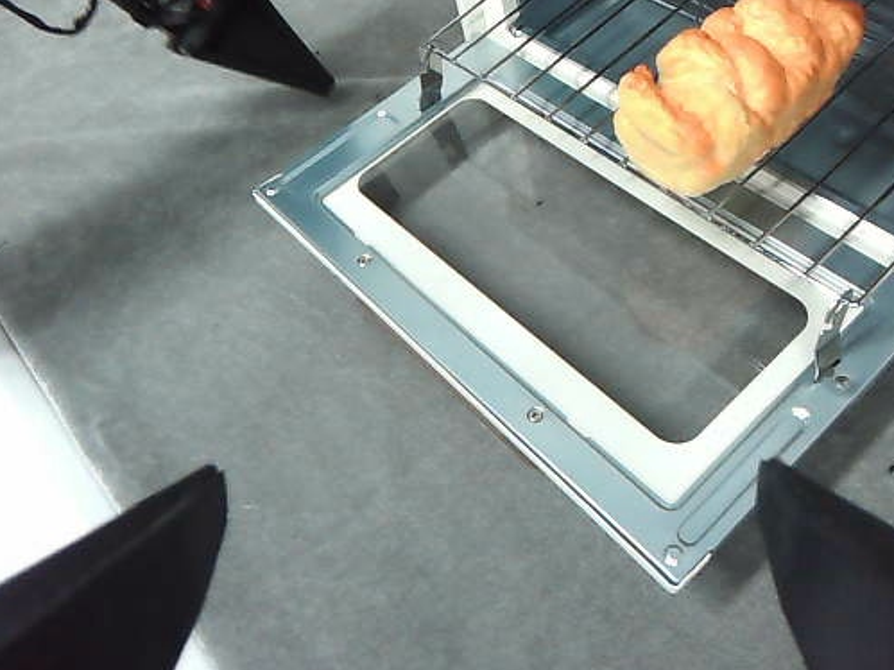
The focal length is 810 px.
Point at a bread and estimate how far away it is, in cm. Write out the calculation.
Position in the image: (749, 74)
Edge pixels: (635, 160), (848, 0)
Size in the image = √((848 − 635)² + (160 − 0)²) = 266 px
True size ≈ 10.3 cm
Depth = focal length × true size ÷ size in the image = 810 × 10.3 ÷ 266 = 31.4 cm
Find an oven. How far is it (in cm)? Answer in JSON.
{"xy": [658, 341], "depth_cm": 39.2}
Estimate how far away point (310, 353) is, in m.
0.421
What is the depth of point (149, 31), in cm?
60.6
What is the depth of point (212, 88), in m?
0.557
